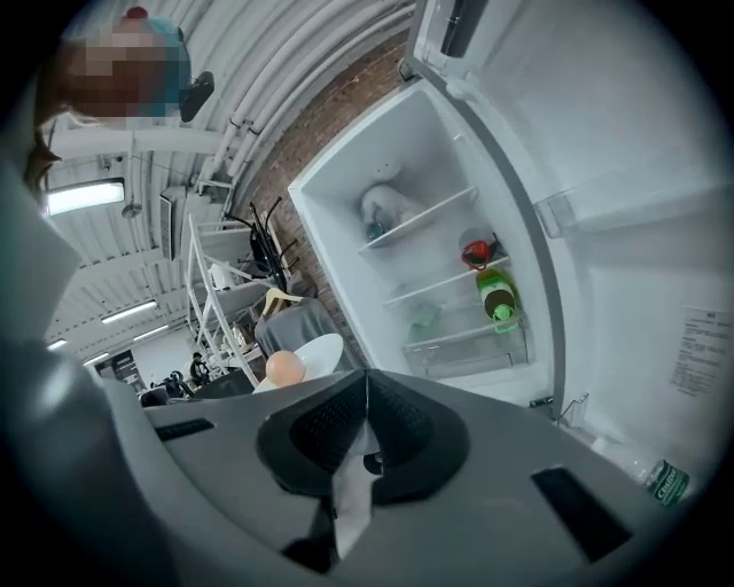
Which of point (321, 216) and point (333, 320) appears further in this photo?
point (333, 320)

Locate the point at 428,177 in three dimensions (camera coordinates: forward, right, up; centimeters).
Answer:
(61.0, 24.6, 45.5)

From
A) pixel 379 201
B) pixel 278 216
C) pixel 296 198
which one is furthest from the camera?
pixel 278 216

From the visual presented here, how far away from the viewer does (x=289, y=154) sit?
1.068m

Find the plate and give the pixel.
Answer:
(315,353)

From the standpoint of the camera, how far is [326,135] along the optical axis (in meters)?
0.891

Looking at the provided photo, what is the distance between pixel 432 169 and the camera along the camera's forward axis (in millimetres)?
579

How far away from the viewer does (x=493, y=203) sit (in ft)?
1.009

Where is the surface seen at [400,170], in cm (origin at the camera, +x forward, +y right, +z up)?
(53.2, 11.6, 41.7)

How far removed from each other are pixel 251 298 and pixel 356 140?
154.8 centimetres

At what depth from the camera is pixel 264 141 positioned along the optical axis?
3.561ft

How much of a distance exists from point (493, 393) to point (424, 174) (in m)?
0.786

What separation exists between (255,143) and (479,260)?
168.1 cm

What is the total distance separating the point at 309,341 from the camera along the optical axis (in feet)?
2.324

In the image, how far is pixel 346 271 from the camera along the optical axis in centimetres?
49.8

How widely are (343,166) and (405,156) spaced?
0.205m

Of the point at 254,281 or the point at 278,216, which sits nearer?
the point at 254,281

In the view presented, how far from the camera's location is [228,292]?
3.050ft
